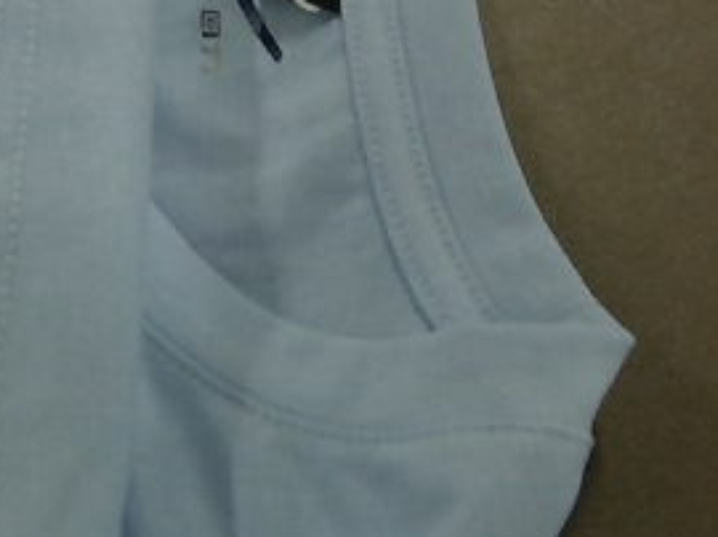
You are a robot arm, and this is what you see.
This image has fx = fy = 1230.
<question>What's the range from the camera to the spot at (73, 41)?
1. 17.6 inches
2. 12.3 inches
3. 8.5 inches
4. 5.9 inches</question>
<answer>3</answer>
<question>Camera-to-spot at (429, 38) range?
1. 25.9 inches
2. 18.2 inches
3. 12.9 inches
4. 9.1 inches</question>
<answer>4</answer>
<question>How far is the spot at (113, 514) from where the picture was taken?
1. 1.3 inches
2. 2.3 inches
3. 4.1 inches
4. 7.2 inches</question>
<answer>4</answer>
<question>Which is farther out, the spot at (714, 78) or the spot at (113, 479)?
1. the spot at (714, 78)
2. the spot at (113, 479)</question>
<answer>1</answer>
<question>What's the length of the vector from the spot at (365, 442) to the spot at (429, 38)?
1. 1.8 inches
2. 3.1 inches
3. 5.4 inches</question>
<answer>2</answer>
<question>The spot at (365, 442) is how far from the camera?
1. 7.7 inches
2. 1.6 inches
3. 3.5 inches</question>
<answer>1</answer>
<question>how far away is the spot at (333, 389) from the camera in this shot
1. 7.9 inches
2. 11.1 inches</question>
<answer>1</answer>
